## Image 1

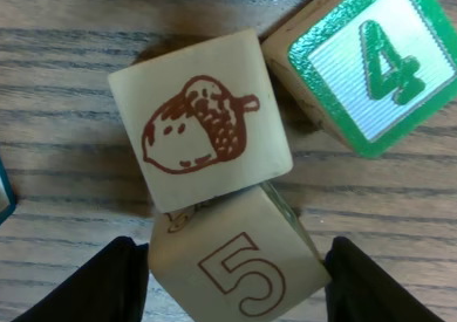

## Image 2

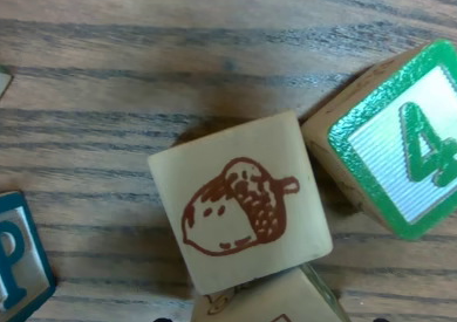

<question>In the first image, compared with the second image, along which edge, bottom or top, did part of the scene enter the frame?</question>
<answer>bottom</answer>
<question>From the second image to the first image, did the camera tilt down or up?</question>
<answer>down</answer>
